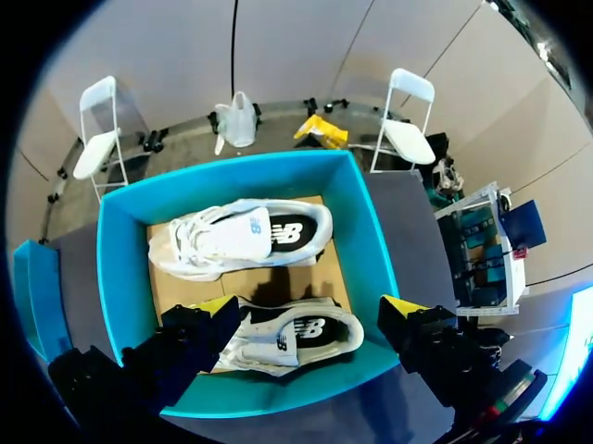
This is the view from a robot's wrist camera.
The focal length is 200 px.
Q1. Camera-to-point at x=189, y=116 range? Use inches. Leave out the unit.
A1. 42.5

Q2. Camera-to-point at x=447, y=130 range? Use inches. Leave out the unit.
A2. 59.6

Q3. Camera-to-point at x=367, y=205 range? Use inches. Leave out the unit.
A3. 9.4

